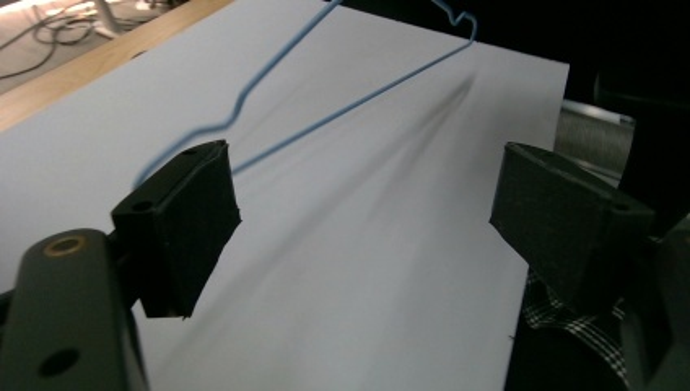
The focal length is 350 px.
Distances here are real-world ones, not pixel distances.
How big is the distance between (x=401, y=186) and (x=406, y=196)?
12mm

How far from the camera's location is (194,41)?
47.5 cm

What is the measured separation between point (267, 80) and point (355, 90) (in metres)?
0.107

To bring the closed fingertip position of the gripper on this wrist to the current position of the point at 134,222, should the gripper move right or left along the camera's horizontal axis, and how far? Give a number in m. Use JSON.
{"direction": "left", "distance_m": 0.047}

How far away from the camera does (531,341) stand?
24.8 cm

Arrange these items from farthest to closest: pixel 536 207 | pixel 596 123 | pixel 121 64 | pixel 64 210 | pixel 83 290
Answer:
pixel 596 123 > pixel 121 64 > pixel 64 210 > pixel 536 207 > pixel 83 290

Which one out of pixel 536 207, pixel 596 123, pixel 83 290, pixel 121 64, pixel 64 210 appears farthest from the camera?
pixel 596 123

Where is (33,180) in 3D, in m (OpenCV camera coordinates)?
(-0.278, -0.014, 0.313)

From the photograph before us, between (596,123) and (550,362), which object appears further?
(596,123)

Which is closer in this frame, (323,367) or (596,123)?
(323,367)

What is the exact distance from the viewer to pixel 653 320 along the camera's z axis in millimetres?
63

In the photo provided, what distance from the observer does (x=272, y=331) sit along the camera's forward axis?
24.0 centimetres

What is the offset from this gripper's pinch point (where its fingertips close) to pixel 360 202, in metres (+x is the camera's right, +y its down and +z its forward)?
(0.009, 0.011, 0.208)

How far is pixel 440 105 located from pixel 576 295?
14.29 inches

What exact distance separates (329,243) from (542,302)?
0.171 meters

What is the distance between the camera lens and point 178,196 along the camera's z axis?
77mm

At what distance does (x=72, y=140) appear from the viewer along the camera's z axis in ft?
1.135

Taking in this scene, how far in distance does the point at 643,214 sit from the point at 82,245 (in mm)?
110

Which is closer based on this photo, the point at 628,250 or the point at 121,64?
the point at 628,250

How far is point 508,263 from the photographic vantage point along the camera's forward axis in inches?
11.19

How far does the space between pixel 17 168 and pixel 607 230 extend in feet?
1.424

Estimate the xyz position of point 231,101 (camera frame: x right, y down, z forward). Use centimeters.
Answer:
(-12.8, -10.6, 39.8)

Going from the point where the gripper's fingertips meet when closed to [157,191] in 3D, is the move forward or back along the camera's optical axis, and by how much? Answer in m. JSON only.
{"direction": "back", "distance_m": 0.031}

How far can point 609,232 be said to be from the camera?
71 millimetres

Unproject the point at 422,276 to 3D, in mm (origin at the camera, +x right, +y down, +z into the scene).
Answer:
(60, 62, 273)

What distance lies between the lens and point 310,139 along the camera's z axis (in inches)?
14.37

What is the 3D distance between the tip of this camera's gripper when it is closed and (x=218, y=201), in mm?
41
